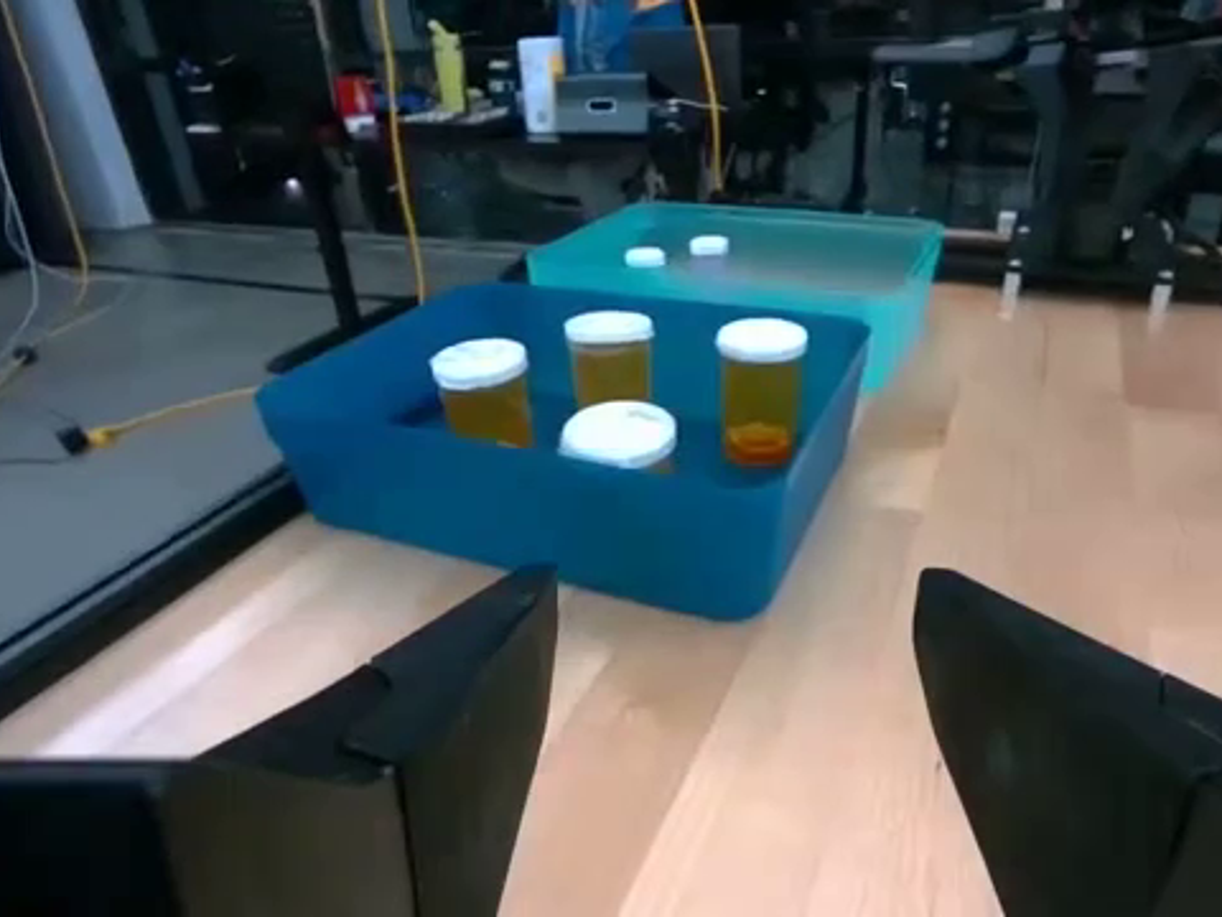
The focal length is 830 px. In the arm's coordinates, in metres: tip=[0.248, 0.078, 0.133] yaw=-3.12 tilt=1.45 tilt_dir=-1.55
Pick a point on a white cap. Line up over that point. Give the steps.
White cap: pixel (487, 360)
Going straight down, the gripper lands: below the image
Offset right in the image ≈ -0.096 m
Offset up in the image ≈ 0.286 m
Image right, in the arm's axes = (cos(yaw), sin(yaw)) = (cos(-3.12), sin(-3.12)) = (-1.000, -0.022)
Image up, in the arm's axes = (-sin(yaw), cos(yaw)) = (0.022, -1.000)
Move = offset right × image right + offset up × image up = -0.096 × (-1.000, -0.022) + 0.286 × (0.022, -1.000) = (0.102, -0.284) m
Target = tip + move = (0.248, 0.078) + (0.102, -0.284) = (0.350, -0.206) m
Distance to move = √(0.102² + (-0.284)²) = 0.302 m
Already lined up (within 0.02 m)? 0.302 ≥ 0.02, so no
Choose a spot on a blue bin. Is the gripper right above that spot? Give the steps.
Blue bin: pixel (678, 538)
Going straight down, the gripper lands: below the image
Offset right in the image ≈ -0.006 m
Offset up in the image ≈ 0.175 m
Image right, in the arm's axes = (cos(yaw), sin(yaw)) = (cos(-3.12), sin(-3.12)) = (-1.000, -0.022)
Image up, in the arm's axes = (-sin(yaw), cos(yaw)) = (0.022, -1.000)
Move = offset right × image right + offset up × image up = -0.006 × (-1.000, -0.022) + 0.175 × (0.022, -1.000) = (0.010, -0.175) m
Target = tip + move = (0.248, 0.078) + (0.010, -0.175) = (0.258, -0.097) m
Distance to move = √(0.010² + (-0.175)²) = 0.175 m
Lined up (within 0.02 m)? 0.175 ≥ 0.02, so no
